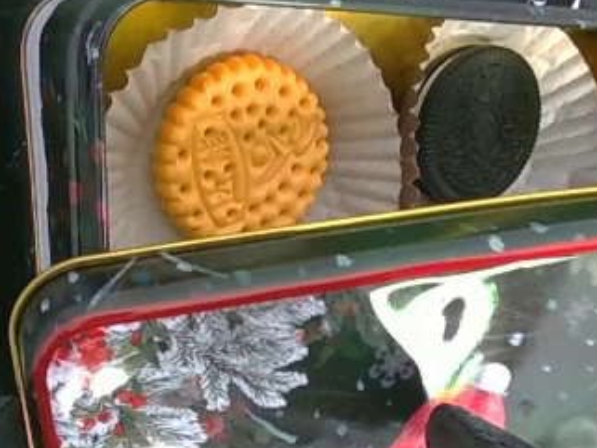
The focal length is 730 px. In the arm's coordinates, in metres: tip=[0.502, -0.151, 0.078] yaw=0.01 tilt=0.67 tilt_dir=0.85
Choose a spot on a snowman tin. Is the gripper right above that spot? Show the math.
Snowman tin: pixel (229, 395)
Spot straight below the gripper: (229, 417)
Gap right in the image ≈ -0.004 m
Gap up in the image ≈ 0.009 m
Image right, in the arm's axes = (cos(yaw), sin(yaw)) = (cos(0.01), sin(0.01)) = (1.000, 0.010)
Image up, in the arm's axes = (-sin(yaw), cos(yaw)) = (-0.010, 1.000)
Move = gap right · image right + gap up · image up = -0.004 · (1.000, 0.010) + 0.009 · (-0.010, 1.000) = (-0.004, 0.009) m
Target = tip + move = (0.502, -0.151) + (-0.004, 0.009) = (0.498, -0.142) m
Distance to move = √((-0.004)² + 0.009²) = 0.010 m
Lined up (within 0.02 m)? 0.010 < 0.02, so yes
